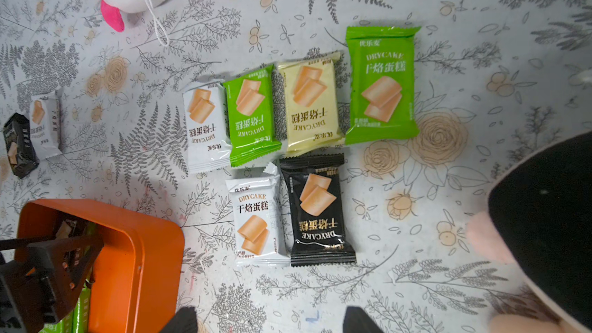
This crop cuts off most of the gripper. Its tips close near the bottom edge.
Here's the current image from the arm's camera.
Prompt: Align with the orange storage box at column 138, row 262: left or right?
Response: Should be left.

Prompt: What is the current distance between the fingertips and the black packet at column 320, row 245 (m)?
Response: 0.104 m in a straight line.

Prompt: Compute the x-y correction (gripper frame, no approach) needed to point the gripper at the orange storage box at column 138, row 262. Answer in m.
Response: Move 0.118 m to the left and 0.060 m down.

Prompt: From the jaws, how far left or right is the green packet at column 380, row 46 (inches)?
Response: Roughly 3.3 in to the right.

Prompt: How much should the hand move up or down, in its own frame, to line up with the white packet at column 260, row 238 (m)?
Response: The up/down move of the end effector in its own frame that lines it up with the white packet at column 260, row 238 is 0.044 m down.

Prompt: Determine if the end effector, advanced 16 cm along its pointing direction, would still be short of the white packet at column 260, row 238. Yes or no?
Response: No

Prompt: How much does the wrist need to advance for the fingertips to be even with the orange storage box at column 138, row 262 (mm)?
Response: 93 mm in the pointing direction.

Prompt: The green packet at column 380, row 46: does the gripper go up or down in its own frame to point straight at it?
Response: For pointing at the green packet at column 380, row 46, the required vertical shift in the gripper's frame is up.

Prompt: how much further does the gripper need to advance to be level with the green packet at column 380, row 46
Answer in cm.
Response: The green packet at column 380, row 46: 14.2 cm.

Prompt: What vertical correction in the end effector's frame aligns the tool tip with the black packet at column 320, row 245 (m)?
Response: The TCP, moving up or down in gripper coordinates to center on the black packet at column 320, row 245, needs to go 0.037 m down.

